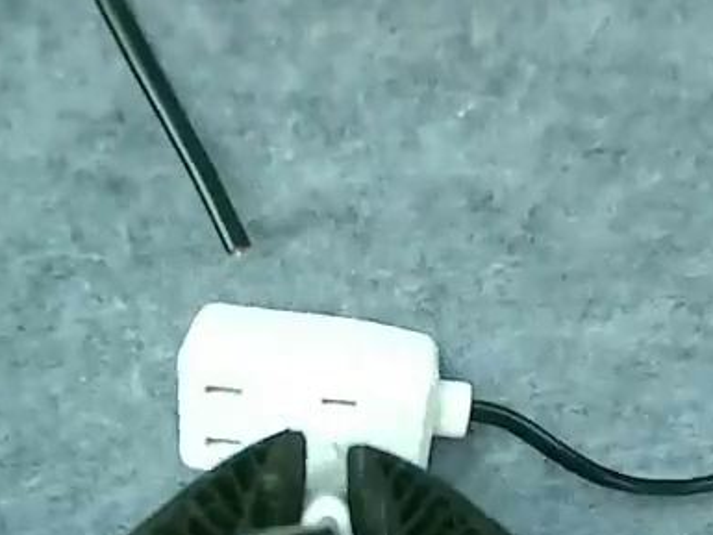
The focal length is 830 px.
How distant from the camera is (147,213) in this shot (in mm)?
164

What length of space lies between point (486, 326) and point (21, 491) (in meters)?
0.110

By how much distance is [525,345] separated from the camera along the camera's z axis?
0.549 ft

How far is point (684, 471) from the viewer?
17.4cm

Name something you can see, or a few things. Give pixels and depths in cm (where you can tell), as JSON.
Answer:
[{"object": "white outlet block", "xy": [308, 378], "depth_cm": 15.5}, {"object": "small white plug", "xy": [321, 519]}]

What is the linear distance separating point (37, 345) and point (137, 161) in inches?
1.82

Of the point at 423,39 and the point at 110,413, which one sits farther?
the point at 110,413

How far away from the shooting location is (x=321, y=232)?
0.534 feet

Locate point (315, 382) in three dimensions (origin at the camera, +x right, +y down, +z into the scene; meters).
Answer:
(-0.008, 0.021, 0.155)

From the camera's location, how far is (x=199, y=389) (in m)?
0.159

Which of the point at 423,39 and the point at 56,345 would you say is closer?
the point at 423,39

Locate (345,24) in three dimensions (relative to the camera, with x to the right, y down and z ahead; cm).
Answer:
(-0.2, -4.2, 14.9)

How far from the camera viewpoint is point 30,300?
172mm

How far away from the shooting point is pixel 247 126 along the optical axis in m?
0.157

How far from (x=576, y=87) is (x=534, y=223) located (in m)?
0.026

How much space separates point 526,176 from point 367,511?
72 mm

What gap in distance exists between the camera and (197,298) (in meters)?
0.170
